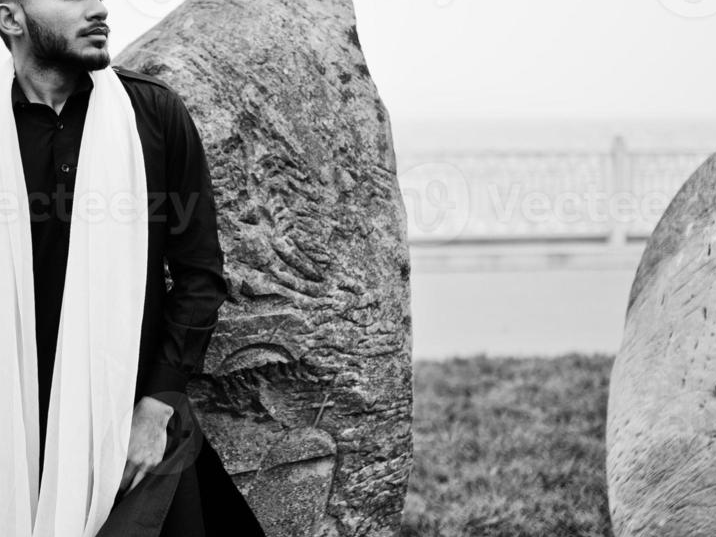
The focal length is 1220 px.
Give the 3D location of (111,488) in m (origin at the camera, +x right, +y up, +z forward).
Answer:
(-0.44, -0.40, 2.18)

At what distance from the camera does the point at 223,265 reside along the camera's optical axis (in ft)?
8.01

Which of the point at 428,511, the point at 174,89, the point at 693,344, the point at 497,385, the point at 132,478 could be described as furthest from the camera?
the point at 497,385

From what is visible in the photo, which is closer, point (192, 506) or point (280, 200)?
point (192, 506)

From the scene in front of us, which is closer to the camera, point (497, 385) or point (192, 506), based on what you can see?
point (192, 506)

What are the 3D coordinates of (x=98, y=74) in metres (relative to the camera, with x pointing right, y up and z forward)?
(-0.49, 0.36, 2.26)

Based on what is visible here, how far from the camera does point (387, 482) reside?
297cm

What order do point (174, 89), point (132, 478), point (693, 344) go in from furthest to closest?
1. point (693, 344)
2. point (174, 89)
3. point (132, 478)

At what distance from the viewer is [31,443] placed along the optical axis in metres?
2.30

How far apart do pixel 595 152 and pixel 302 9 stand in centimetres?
615

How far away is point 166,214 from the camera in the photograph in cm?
231

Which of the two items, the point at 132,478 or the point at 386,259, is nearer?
the point at 132,478

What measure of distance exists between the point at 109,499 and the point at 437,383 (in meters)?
4.45

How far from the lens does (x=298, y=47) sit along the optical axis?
2949mm

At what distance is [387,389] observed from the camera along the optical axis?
2939mm

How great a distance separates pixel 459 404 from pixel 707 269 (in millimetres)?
2601

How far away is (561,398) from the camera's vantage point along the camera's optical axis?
6.25 m

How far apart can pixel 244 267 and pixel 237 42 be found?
21.7 inches

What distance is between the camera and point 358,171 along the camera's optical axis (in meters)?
2.94

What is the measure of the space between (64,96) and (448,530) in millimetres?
2716

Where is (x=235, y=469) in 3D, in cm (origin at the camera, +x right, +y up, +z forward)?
(-28, -46, 281)

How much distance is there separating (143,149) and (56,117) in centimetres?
18

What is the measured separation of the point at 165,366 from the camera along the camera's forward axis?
2.26 metres
